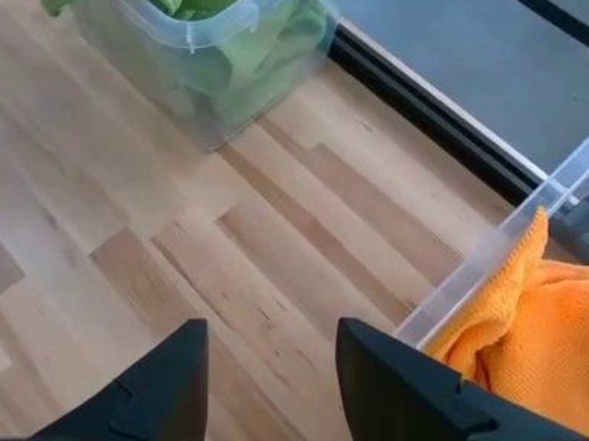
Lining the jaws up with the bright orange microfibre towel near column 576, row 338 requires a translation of 136 millimeters right and 50 millimeters down.
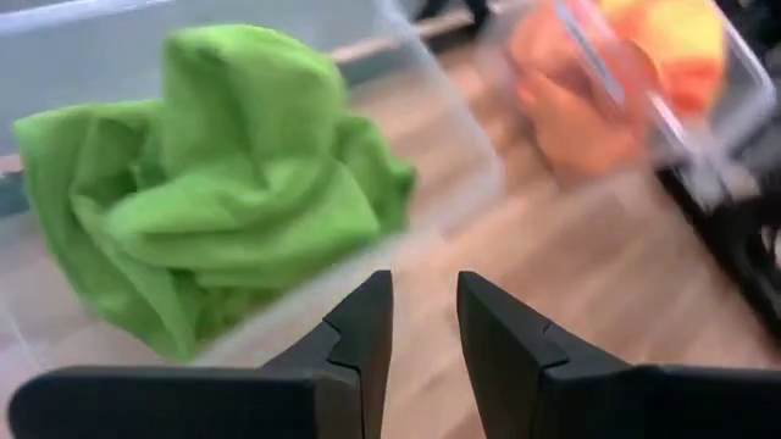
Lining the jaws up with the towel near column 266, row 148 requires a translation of 75 millimeters left and 23 millimeters up.
